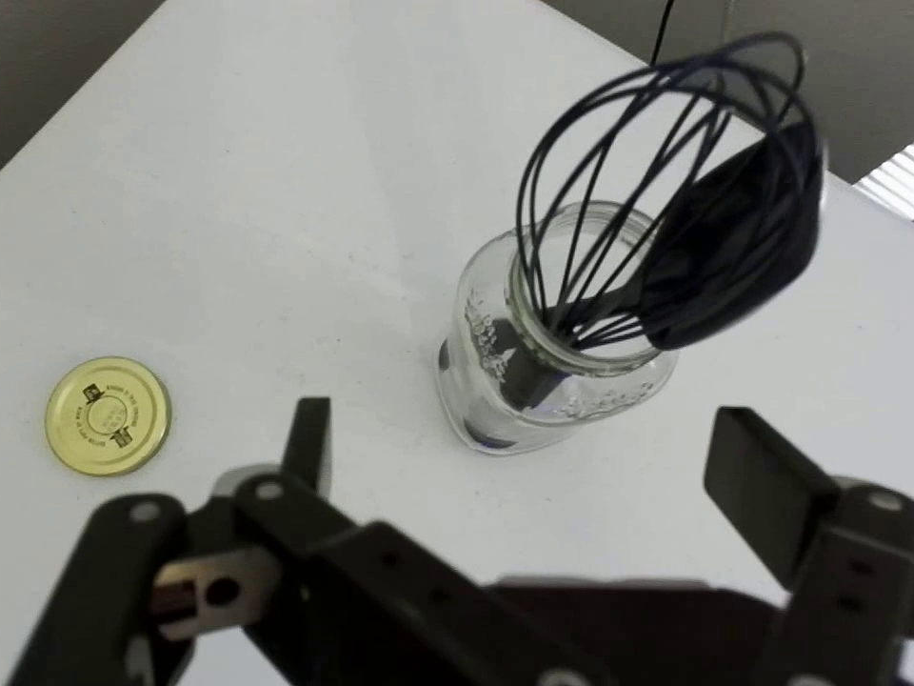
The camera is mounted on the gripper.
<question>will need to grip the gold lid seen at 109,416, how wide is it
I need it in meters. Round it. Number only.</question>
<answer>0.07</answer>
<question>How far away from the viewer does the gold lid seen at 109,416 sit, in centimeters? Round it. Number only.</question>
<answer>38</answer>
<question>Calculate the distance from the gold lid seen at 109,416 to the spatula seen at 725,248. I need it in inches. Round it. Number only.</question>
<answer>12</answer>
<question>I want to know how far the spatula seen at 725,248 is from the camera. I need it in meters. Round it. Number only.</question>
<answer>0.22</answer>
